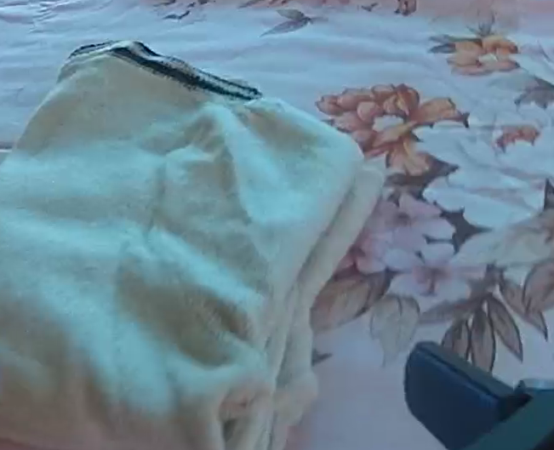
The actual distance between the surface at (x=392, y=384) and the surface at (x=317, y=283) is close to sixty-three millimetres.
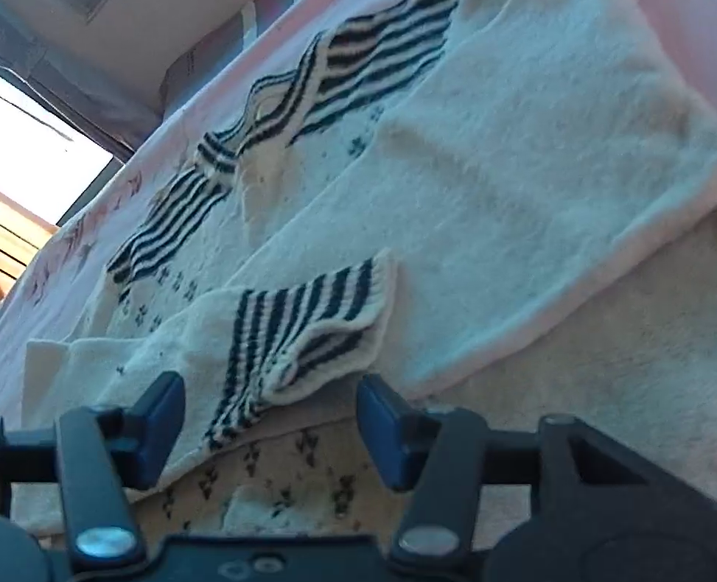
The actual distance between the surface at (x=93, y=331) and the surface at (x=200, y=253) is close to one hundred twenty-three millimetres.
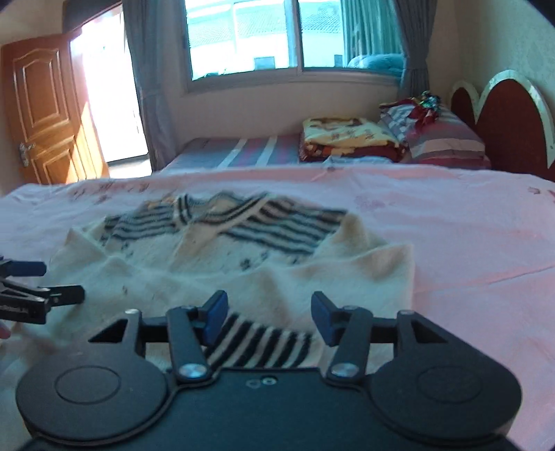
The actual distance between the surface at (x=335, y=56) and the surface at (x=150, y=313) is close to three thousand one hundred sixty-four millimetres.
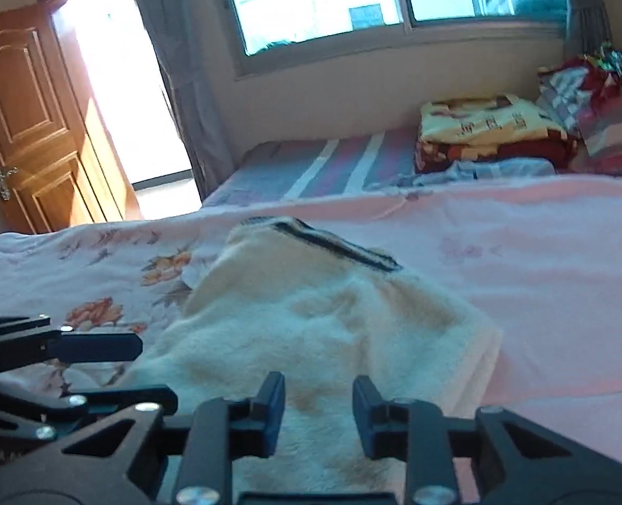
The actual distance between the surface at (x=56, y=238) and the surface at (x=251, y=44) is close to one thousand six hundred six millimetres.
